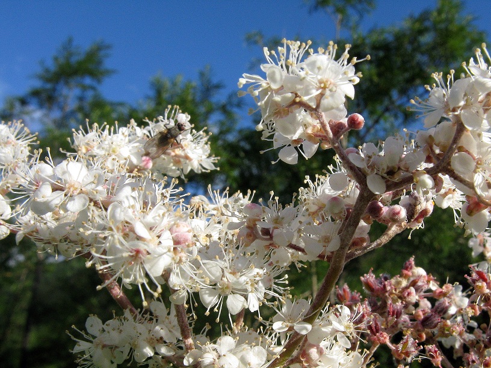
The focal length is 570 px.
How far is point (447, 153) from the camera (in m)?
0.069
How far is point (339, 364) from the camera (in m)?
0.085
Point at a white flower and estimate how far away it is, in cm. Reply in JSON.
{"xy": [292, 317], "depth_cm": 8.3}
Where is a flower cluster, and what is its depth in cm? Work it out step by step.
Pixel: (301, 95)
Edge pixels: (279, 157), (331, 42)
Span in the image = √((331 - 279)² + (157 - 42)²) = 126 px
Physical span ≈ 1.6 cm
Distance from the camera = focal length · physical span / span in the image = 570 · 1.6 / 126 = 7.2 cm
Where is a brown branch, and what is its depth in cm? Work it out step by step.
Pixel: (331, 273)
Edge pixels: (275, 367), (369, 190)
Span in the image = √((369 - 275)² + (367 - 190)²) = 200 px
Physical span ≈ 2.6 cm
Distance from the camera = focal length · physical span / span in the image = 570 · 2.6 / 200 = 7.4 cm
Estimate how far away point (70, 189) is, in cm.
7.8
